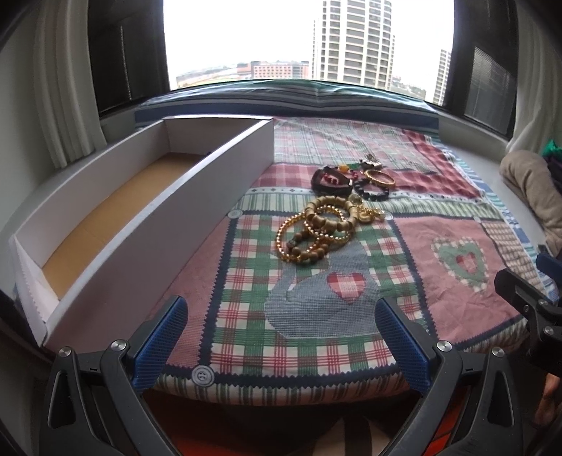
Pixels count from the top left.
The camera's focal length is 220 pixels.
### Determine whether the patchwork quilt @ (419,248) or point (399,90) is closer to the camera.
patchwork quilt @ (419,248)

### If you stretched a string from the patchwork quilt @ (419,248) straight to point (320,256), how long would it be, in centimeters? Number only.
15.8

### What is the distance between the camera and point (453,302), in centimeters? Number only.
21.6

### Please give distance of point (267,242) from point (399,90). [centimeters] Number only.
93.3

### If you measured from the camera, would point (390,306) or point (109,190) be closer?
point (390,306)

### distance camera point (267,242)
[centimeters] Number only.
29.9

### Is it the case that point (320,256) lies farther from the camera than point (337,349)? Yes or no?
yes

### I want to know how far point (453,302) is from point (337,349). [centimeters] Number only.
17.5

